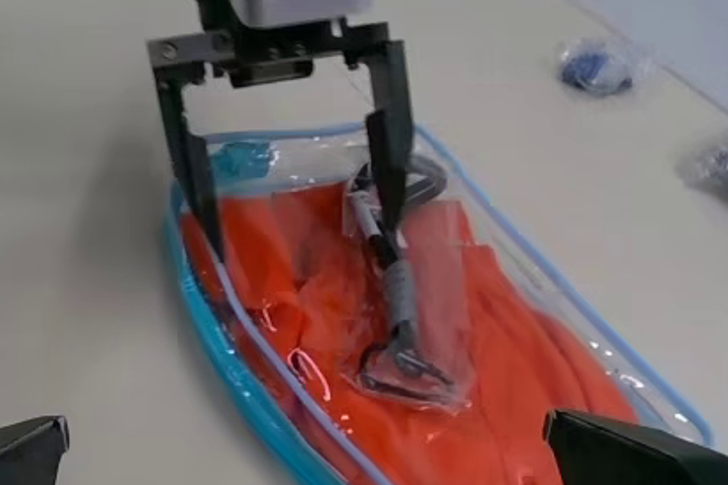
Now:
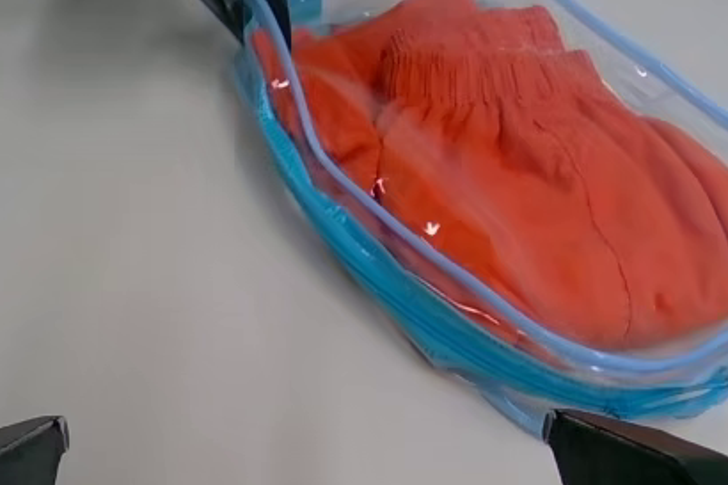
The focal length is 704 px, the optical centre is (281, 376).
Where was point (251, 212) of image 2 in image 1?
[176, 369]
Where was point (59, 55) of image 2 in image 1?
[11, 201]
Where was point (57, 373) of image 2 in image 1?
out of view
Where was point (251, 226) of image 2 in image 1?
[174, 383]
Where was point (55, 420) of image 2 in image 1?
on the gripper
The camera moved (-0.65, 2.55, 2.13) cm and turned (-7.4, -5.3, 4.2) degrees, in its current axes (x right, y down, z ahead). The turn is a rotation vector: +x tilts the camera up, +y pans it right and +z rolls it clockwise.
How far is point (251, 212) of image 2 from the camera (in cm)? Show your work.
Match in image 1: (176, 369)
Lens distortion: small
With the camera's turn undone = (176, 369) rotated by (7.4, 5.3, -4.2) degrees = (238, 283)
Shift in y = 283 − 212 = 71 px
Pixels from centre = 283 − 376 = -93 px
Depth = (focal length × move down − pixels from centre × move ahead) / shift = (704 × 2.55 − (-93) × 2.13) / 71 = (1795.2 − (-198.09)) / 71 = 1993.29 / 71 = 28.1 cm
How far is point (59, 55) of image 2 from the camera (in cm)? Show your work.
Match in image 1: (11, 201)
Lens distortion: small
With the camera's turn undone = (11, 201) rotated by (7.4, 5.3, -4.2) degrees = (59, 127)
Shift in y = 127 − 55 = 72 px
Pixels from centre = 127 − 376 = -249 px
Depth = (focal length × move down − pixels from centre × move ahead) / shift = (704 × 2.55 − (-249) × 2.13) / 72 = (1795.2 − (-530.37)) / 72 = 2325.57 / 72 = 32.3 cm
